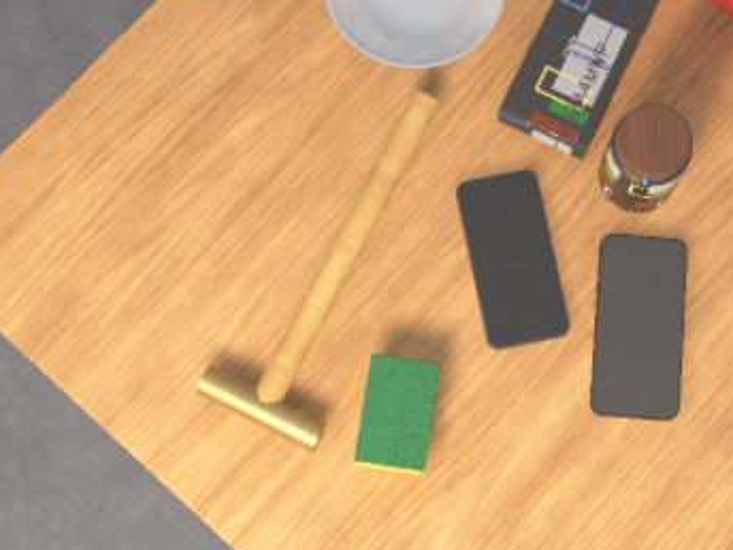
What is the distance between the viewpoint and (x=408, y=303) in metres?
1.44

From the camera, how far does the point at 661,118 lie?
1.34 meters

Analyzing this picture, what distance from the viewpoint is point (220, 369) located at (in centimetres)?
141.9

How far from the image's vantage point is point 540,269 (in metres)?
1.43

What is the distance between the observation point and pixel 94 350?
1441 millimetres

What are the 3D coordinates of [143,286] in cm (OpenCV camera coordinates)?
(-19.0, 1.0, 145.0)

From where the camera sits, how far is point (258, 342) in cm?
143.7

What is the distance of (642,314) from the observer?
1421mm

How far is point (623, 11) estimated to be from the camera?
1446 mm

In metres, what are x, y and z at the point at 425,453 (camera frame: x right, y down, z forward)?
(0.049, 0.147, 1.379)

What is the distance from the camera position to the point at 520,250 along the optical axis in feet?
4.71

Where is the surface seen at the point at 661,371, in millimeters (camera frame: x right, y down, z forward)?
(252, 83, 1411)
